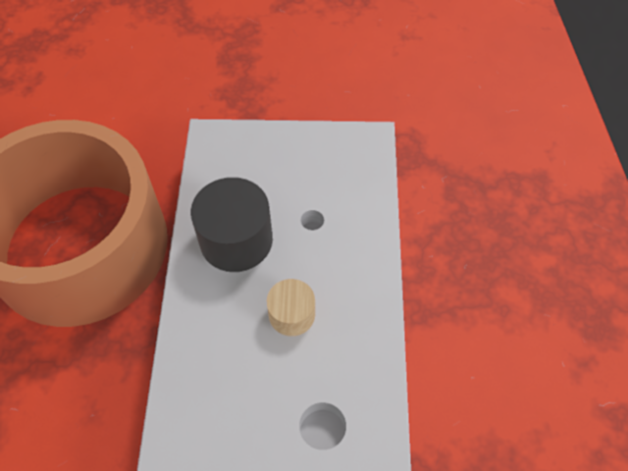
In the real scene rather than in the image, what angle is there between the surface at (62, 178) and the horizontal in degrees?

90

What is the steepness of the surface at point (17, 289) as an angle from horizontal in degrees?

90

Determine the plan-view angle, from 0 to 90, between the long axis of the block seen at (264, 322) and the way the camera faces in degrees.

2

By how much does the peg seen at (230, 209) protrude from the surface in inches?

1

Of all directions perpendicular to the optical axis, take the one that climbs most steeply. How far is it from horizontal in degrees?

30

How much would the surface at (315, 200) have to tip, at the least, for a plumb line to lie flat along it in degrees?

90

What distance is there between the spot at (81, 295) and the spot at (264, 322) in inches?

3

